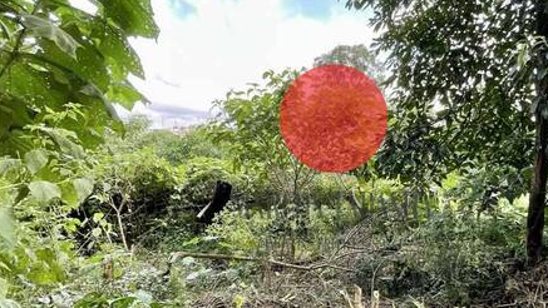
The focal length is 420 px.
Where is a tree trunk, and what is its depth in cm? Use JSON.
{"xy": [538, 169], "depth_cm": 346.8}
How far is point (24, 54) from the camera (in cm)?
128.5
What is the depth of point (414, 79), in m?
3.88
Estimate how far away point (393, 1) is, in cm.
381.4
